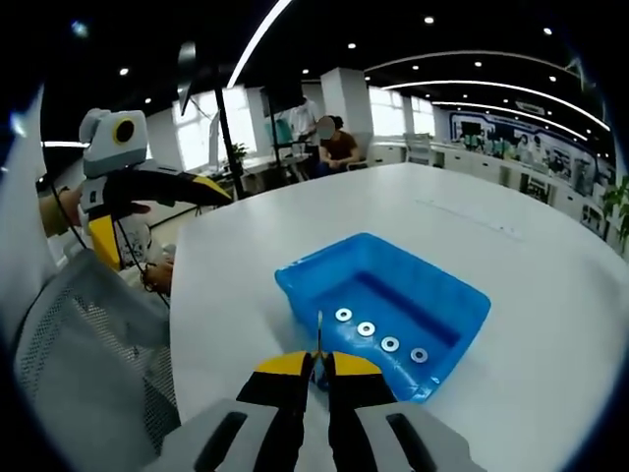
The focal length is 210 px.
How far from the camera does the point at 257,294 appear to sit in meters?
0.255

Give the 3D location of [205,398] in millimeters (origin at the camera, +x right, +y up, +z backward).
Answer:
(-101, -133, -132)

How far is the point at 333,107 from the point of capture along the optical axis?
3.444m

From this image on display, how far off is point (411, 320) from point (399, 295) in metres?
0.034

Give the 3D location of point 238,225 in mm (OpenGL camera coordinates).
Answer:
(-192, 63, -476)

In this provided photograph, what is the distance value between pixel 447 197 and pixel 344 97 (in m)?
3.810

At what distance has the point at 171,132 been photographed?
283.3 centimetres

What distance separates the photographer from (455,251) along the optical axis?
0.278 m

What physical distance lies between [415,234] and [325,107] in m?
4.483

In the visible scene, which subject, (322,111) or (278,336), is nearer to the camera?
(278,336)

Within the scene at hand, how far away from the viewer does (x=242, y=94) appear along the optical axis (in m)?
3.206

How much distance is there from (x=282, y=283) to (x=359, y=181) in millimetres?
607

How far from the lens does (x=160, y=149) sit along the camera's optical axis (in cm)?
286.3

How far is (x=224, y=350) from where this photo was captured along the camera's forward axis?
18.2cm

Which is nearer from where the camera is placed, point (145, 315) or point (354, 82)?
point (145, 315)

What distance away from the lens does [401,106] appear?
4.524 metres

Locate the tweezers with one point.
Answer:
(319, 339)
